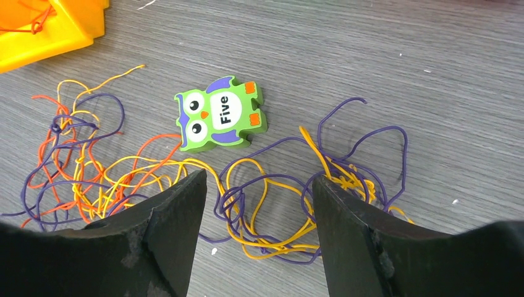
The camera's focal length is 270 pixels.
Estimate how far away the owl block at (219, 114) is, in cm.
21.7
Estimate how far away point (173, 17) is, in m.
0.251
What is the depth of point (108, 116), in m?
0.254
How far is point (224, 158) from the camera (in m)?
0.218
